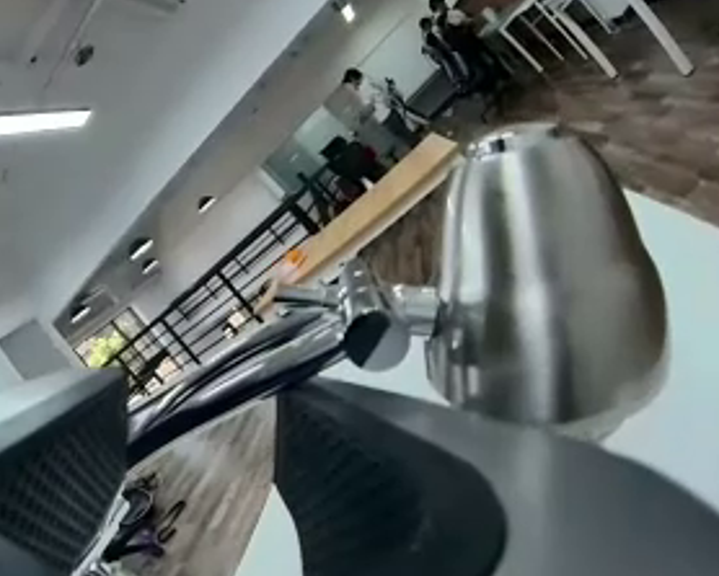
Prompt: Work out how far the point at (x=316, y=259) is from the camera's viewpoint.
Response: 185.3 centimetres.

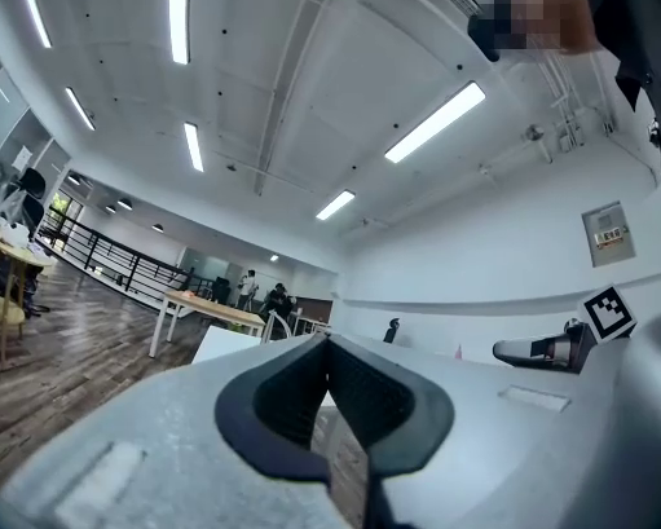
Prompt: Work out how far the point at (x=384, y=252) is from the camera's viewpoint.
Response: 388.9 centimetres.

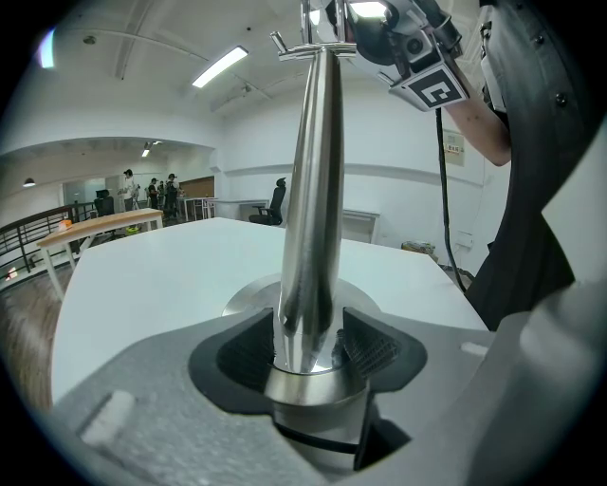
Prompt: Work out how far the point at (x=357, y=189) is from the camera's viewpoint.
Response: 220.9 centimetres.

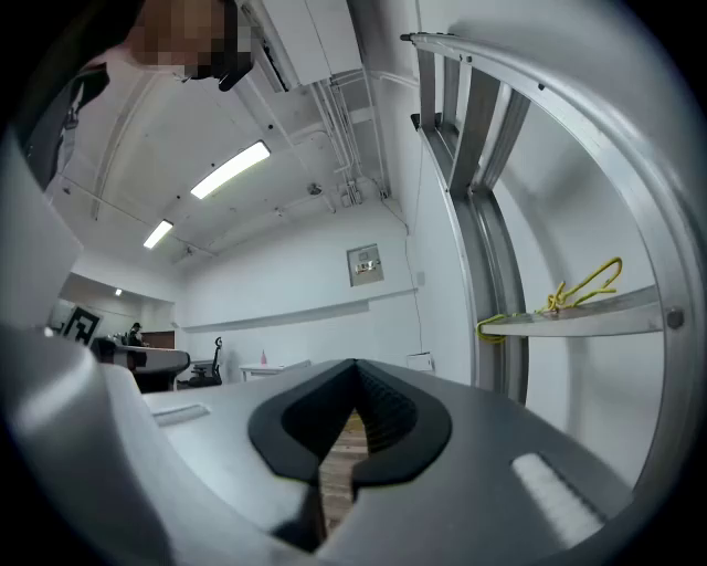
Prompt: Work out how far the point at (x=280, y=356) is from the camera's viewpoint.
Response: 225.0 centimetres.

